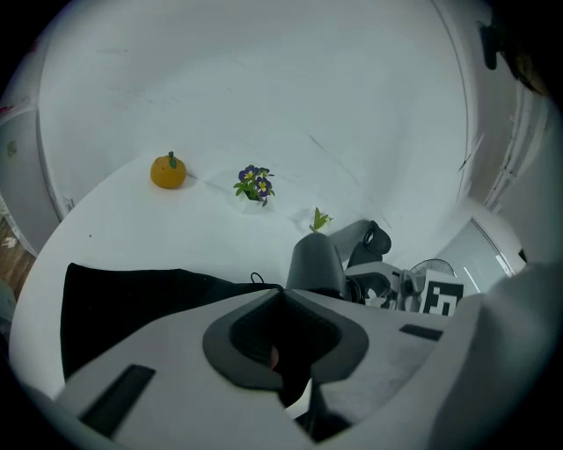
range to the spot at pixel (366, 278) = 191 mm.
sensor-to-spot at pixel (270, 251) distance = 382 mm.
sensor-to-spot at pixel (332, 163) distance = 457 mm.
camera-to-spot at pixel (309, 133) distance = 372 mm.
farther from lens, the spot at pixel (226, 273) or the spot at pixel (187, 138) = The spot at pixel (187, 138).
depth at the spot at pixel (238, 169) = 416 mm.
est. distance the spot at pixel (187, 138) to the spot at pixel (270, 251) = 428 mm.
Euclidean distance the spot at pixel (238, 169) to the spot at pixel (366, 278) = 455 mm.
